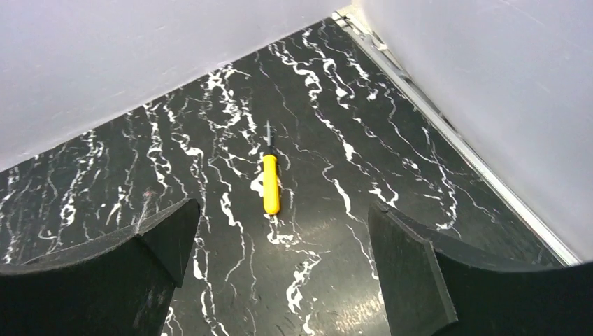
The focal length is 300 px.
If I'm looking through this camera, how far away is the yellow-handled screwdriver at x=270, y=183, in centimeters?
~38.7 centimeters
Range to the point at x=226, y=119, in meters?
~0.492 meters
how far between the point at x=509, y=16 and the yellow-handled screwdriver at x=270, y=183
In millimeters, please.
~294 millimeters
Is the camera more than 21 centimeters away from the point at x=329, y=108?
Yep
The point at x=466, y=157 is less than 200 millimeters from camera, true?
Nope
